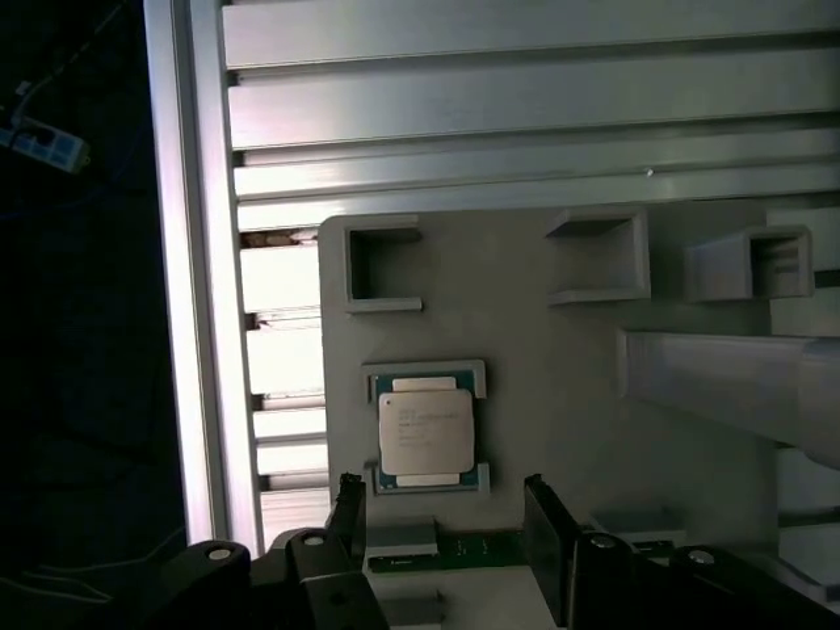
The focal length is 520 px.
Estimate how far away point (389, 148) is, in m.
0.255
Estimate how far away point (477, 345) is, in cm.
24.9
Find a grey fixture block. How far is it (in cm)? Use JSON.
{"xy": [601, 261], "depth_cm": 24.8}
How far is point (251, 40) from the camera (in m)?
0.252
